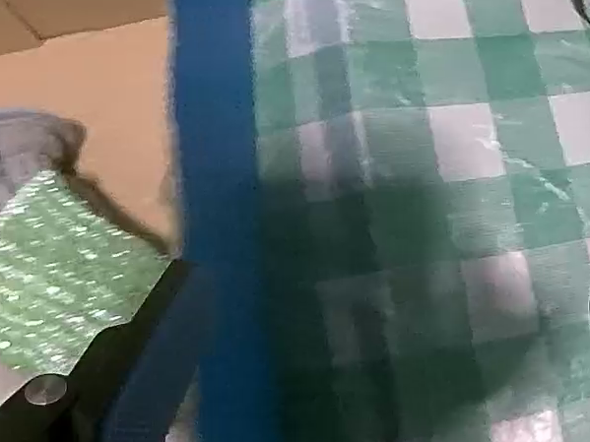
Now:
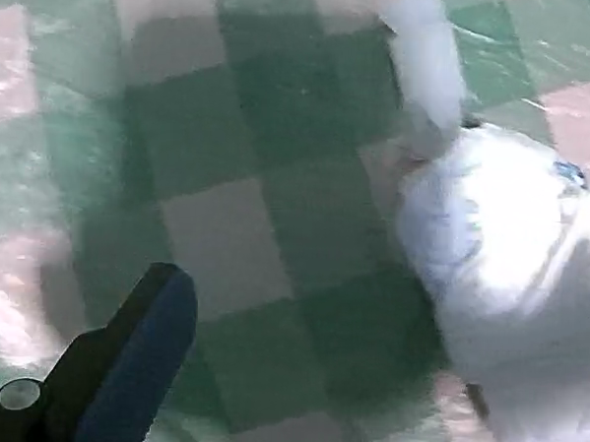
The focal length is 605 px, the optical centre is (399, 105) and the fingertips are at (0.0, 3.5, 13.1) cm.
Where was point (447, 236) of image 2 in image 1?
out of view
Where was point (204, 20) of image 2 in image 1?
out of view
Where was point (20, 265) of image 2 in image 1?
[495, 271]
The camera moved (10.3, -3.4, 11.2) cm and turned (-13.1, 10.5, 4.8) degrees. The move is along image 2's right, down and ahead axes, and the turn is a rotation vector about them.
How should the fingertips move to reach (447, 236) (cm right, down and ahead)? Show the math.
Match in image 1: out of view, so can't triangulate
Depth ≈ 13.9 cm
Right of the camera = (x - centre x) * depth / focal length = (447 - 399) * 13.9 / 605 = 1.1 cm
Down from the camera = (y - centre y) * depth / focal length = (236 - 105) * 13.9 / 605 = 3.0 cm
From the fingertips = (right, down, depth) - fingertips = (1.1, 3.0, 13.9) - (0.0, 3.5, 13.1) = (1.1, -0.5, 0.8) cm
Between the fingers? maybe
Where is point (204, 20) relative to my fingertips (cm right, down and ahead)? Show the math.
Match in image 1: out of view, so can't triangulate
Depth ≈ 17.3 cm
Right of the camera ≈ -5.8 cm
Down from the camera ≈ -2.6 cm
From the fingertips = (right, down, depth) - fingertips = (-5.8, -2.6, 17.3) - (0.0, 3.5, 13.1) = (-5.8, -6.1, 4.2) cm
Between the fingers? no
